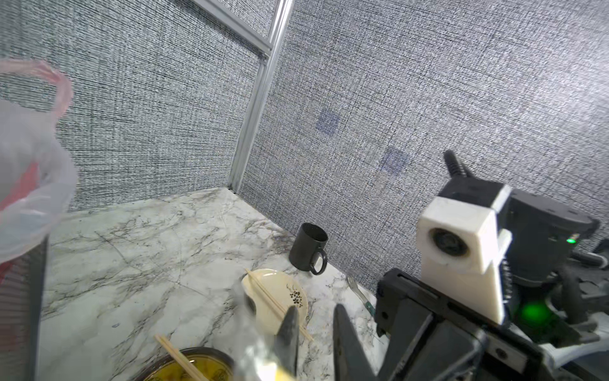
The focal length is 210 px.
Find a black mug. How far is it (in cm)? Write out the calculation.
Location: (305, 242)
Edges: (294, 242), (326, 253)
Size in pixels = sqrt((326 - 294)^2 + (253 - 242)^2) = 34 px
Physical size ≈ 8.8 cm
Distance = focal length * physical size / size in pixels = 210 * 8.8 / 34 = 54.4 cm
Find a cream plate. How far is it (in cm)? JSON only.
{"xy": [278, 282], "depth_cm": 48.1}
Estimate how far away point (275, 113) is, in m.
0.73
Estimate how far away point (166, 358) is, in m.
0.28
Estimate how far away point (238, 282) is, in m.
0.45
